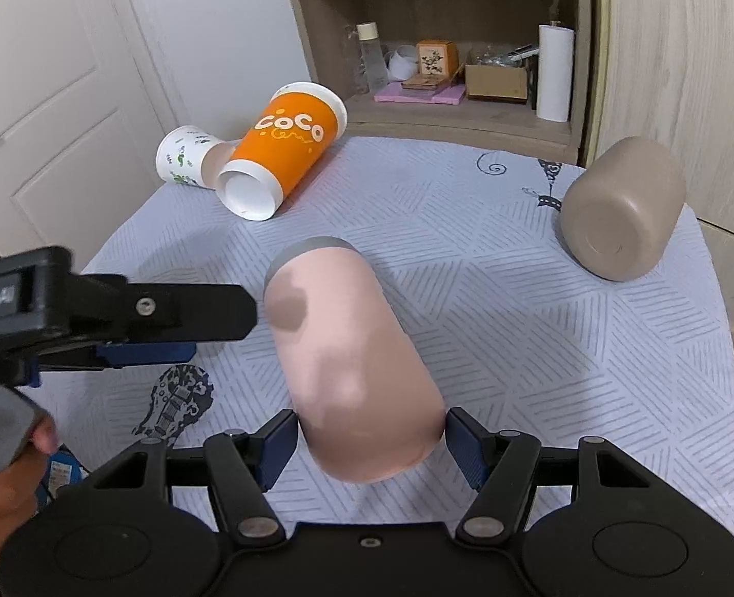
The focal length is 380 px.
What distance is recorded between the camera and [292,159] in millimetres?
305

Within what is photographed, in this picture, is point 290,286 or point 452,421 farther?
point 290,286

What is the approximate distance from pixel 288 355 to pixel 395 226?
169mm

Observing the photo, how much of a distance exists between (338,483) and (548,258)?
0.644 feet

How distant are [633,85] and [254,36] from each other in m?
1.056

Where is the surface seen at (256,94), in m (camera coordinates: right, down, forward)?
(-0.370, -0.696, 1.122)

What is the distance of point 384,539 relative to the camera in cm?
5.3

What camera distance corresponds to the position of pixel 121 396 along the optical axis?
0.219 metres

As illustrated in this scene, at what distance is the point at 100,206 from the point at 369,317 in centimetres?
131.3

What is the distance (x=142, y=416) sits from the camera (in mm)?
207

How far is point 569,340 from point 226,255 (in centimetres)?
25.9

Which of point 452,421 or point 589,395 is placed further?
point 589,395

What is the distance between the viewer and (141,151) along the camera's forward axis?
1.146 m

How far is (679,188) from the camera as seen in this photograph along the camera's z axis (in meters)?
0.192

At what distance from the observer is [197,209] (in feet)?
1.184

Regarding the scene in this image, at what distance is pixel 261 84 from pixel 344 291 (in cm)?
121.8

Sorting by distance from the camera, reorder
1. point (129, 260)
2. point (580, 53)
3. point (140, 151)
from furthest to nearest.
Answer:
point (140, 151) → point (580, 53) → point (129, 260)

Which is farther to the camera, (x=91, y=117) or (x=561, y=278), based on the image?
(x=91, y=117)

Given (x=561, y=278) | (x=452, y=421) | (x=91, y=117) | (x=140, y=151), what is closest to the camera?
(x=452, y=421)

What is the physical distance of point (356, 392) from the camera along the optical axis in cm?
12.4

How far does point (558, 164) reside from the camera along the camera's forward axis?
319mm

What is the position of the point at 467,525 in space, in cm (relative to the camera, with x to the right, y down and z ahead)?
(1.7, 3.8, 5.4)

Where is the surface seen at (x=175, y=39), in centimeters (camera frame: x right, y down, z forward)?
(-67.4, -94.1, 100.4)
